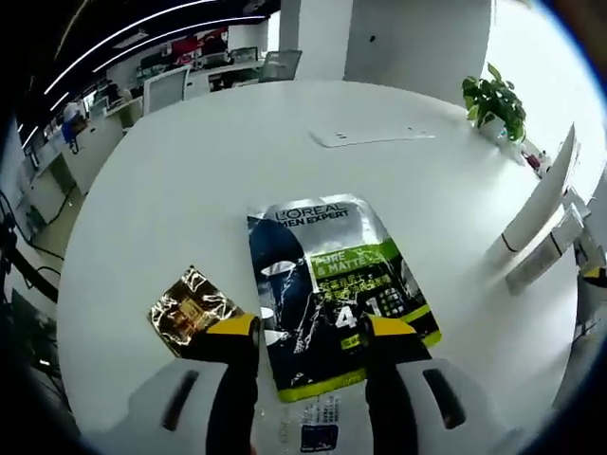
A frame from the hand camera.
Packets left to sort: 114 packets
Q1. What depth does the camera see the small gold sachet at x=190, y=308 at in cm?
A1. 11.9

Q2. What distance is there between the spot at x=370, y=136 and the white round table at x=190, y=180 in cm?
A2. 28.7

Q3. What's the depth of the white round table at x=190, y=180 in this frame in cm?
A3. 21.3

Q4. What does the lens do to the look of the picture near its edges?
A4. Fisheye distortion with dark corners

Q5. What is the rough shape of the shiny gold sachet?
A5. Roughly square

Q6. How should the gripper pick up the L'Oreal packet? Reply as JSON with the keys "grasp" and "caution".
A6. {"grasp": "pinch it gently by an edge", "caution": "the packet is flat and glossy, so it may slip or crease"}

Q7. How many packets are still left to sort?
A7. 114 packets

